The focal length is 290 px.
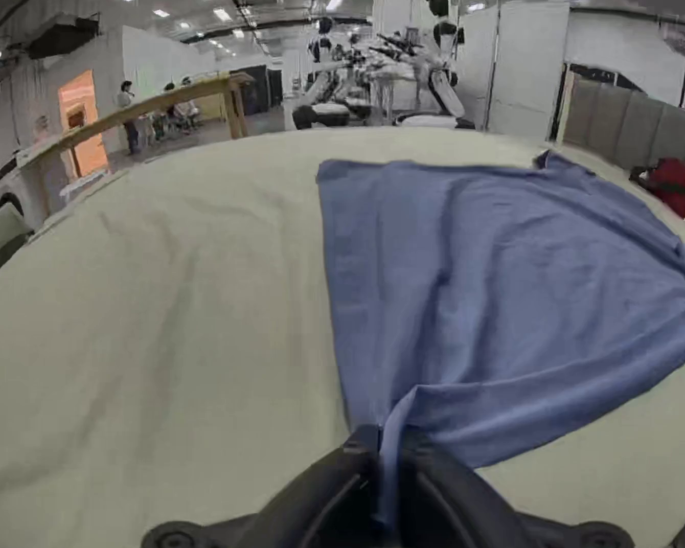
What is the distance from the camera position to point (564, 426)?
10.3cm

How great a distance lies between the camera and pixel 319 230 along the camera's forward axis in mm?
285

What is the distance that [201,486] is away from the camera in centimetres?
10.0

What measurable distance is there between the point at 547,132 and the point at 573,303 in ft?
9.704

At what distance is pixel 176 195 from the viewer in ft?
1.468

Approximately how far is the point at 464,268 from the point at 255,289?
166 millimetres

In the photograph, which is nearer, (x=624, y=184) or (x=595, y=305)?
(x=595, y=305)

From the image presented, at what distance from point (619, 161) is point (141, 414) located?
1414mm

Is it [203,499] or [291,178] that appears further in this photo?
[291,178]

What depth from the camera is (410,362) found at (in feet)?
0.490

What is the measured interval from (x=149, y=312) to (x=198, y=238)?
0.379 feet

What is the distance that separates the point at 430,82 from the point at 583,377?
9.095 ft

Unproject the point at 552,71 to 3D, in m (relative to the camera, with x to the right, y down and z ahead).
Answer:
(1.817, -1.966, 1.780)

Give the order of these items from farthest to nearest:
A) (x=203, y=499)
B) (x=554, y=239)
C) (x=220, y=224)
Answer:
1. (x=220, y=224)
2. (x=554, y=239)
3. (x=203, y=499)

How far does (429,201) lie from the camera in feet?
1.046

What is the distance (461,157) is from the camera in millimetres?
559

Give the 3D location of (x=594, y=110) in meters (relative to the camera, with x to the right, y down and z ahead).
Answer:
(1.011, -0.739, 0.780)

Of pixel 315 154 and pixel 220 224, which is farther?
pixel 315 154

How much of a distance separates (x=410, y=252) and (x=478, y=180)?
9.96 inches

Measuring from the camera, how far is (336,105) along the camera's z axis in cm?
336.4

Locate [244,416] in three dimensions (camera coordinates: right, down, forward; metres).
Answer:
(-0.052, 0.070, 0.130)

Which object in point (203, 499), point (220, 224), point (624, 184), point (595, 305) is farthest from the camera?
point (624, 184)

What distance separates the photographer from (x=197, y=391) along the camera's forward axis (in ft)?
0.468
